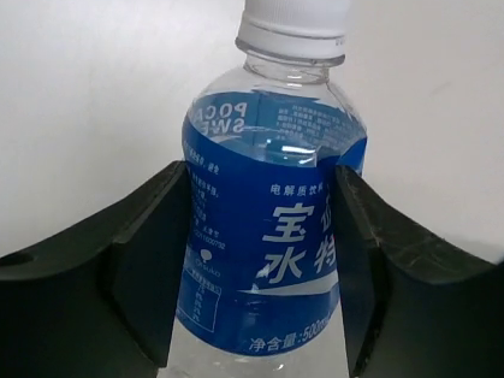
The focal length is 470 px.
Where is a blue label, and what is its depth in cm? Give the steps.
Position in the image: (259, 284)
Edges: (238, 353), (281, 95)
Apparent size = √((281 - 238)² + (353 - 95)²) = 262 px
Physical size ≈ 8.0 cm
Distance from the camera = focal length · physical size / apparent size = 470 · 8.0 / 262 = 14.4 cm
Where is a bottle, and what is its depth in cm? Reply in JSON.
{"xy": [270, 129], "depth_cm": 13.1}
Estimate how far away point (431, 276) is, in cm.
6.2
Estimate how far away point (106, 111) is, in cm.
37.5
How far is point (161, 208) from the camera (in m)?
0.106
